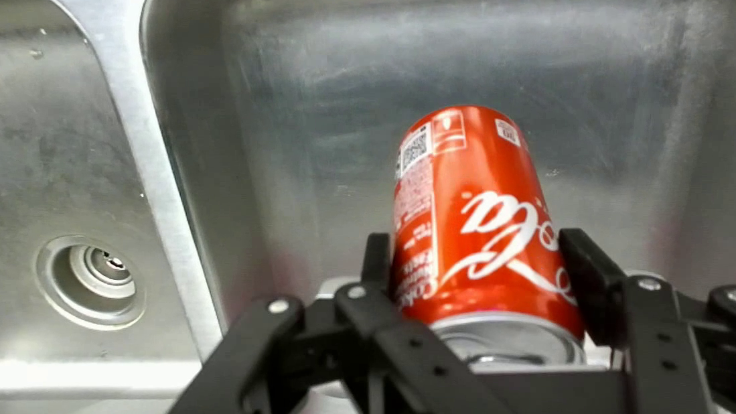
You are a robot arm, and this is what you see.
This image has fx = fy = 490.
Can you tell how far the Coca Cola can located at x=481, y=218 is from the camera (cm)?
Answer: 13.6 cm.
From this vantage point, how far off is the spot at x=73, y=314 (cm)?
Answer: 52.8 cm.
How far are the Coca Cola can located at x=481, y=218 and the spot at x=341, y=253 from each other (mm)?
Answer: 319 mm.
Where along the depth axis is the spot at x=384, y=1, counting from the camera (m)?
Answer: 0.344 m.
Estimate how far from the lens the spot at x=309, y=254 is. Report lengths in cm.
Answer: 45.0 cm.
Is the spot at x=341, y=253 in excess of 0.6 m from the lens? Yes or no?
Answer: No.
